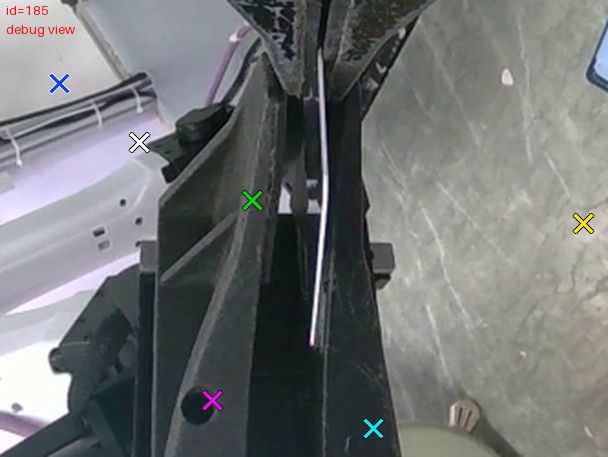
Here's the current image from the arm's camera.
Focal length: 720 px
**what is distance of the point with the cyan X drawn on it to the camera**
The point with the cyan X drawn on it has a depth from the camera of 177 mm.

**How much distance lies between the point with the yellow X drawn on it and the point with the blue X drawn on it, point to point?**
Measured in 3D, the distance from the point with the yellow X drawn on it to the point with the blue X drawn on it is 866 mm.

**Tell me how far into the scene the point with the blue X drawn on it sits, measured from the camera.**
The range from the camera to the point with the blue X drawn on it is 1071 mm.

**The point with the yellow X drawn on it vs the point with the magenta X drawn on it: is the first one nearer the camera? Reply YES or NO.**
NO.

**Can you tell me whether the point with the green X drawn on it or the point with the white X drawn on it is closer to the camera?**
Weighing the point with the green X drawn on it against the point with the white X drawn on it for camera distance, the nearer is the point with the green X drawn on it.

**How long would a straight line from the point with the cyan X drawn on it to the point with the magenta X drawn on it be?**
The direct distance between the point with the cyan X drawn on it and the point with the magenta X drawn on it works out to 40 mm.

